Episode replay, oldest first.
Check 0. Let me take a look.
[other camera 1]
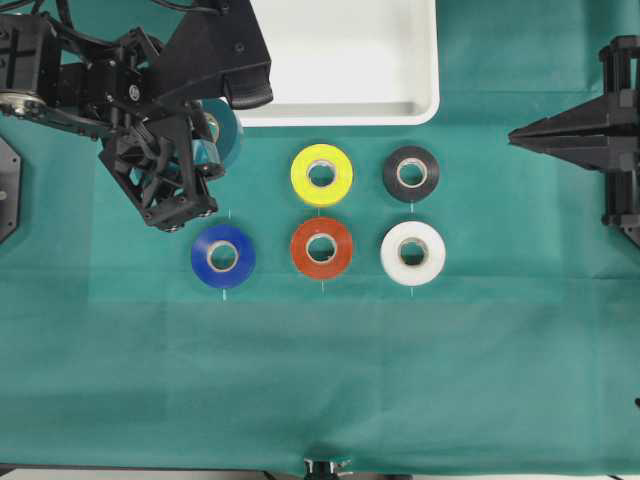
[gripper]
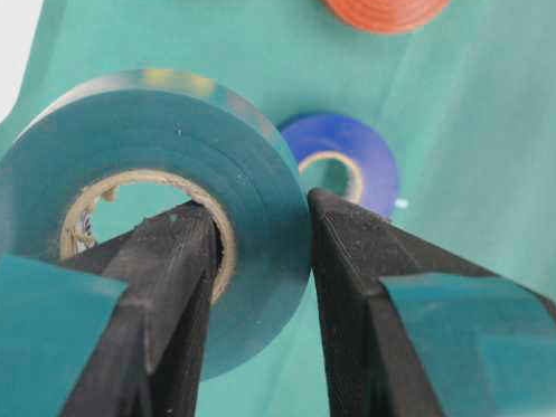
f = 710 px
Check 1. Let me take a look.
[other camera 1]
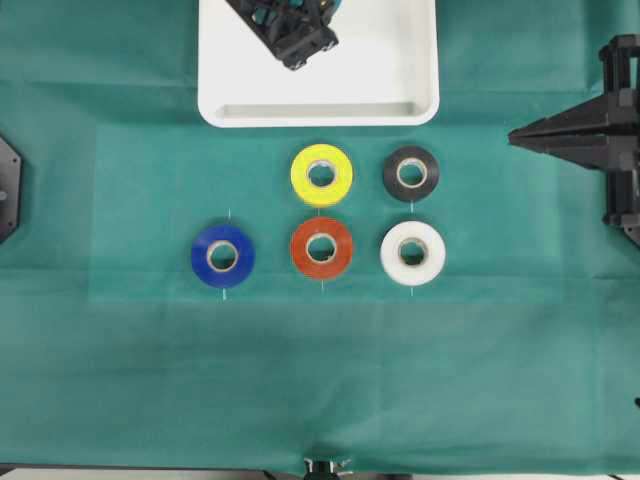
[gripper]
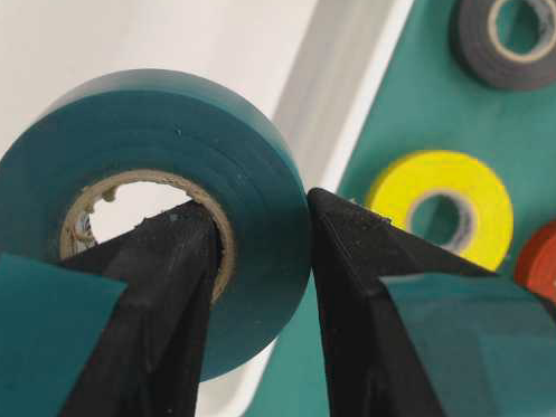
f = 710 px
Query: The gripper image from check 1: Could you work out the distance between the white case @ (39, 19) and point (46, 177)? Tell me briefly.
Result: Roughly 10.0 inches in a straight line.
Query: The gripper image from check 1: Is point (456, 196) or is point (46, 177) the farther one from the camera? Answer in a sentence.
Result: Point (456, 196), it's more distant.
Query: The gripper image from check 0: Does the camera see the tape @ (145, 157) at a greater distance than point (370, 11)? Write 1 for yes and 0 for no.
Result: 0
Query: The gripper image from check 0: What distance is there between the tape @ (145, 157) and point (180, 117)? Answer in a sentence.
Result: That's roughly 0.4 inches.
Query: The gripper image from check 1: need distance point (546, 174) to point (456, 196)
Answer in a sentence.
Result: I'd say 2.4 inches.
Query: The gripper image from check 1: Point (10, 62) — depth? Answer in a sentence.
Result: That's 14.5 inches.
